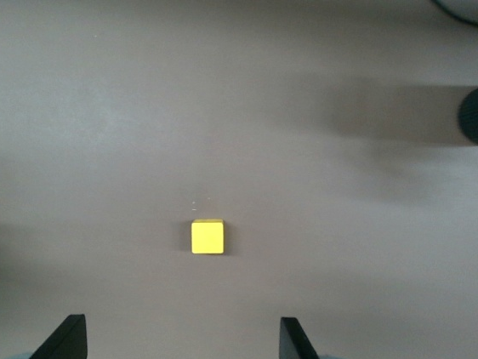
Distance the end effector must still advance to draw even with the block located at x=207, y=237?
~14.1 inches
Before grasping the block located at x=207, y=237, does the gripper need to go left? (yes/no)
no
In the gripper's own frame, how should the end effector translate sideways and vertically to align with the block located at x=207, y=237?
right 0.6 inches, down 1.3 inches
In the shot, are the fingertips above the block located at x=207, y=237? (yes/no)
no
